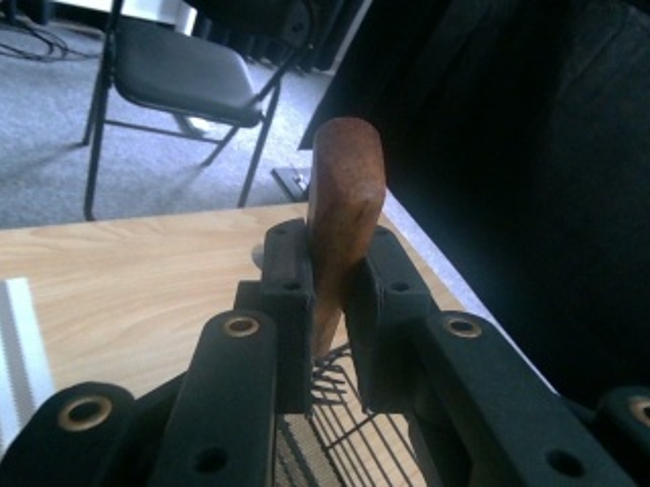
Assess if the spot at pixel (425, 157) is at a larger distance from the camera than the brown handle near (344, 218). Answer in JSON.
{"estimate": true}

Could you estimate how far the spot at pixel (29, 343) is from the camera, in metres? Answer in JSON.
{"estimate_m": 0.318}

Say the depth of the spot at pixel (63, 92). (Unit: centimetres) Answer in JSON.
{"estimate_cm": 149.7}

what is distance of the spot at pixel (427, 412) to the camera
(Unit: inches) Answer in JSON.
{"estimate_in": 2.9}

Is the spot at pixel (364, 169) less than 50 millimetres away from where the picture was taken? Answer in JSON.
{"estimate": false}

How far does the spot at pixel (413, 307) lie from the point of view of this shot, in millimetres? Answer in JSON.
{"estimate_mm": 79}

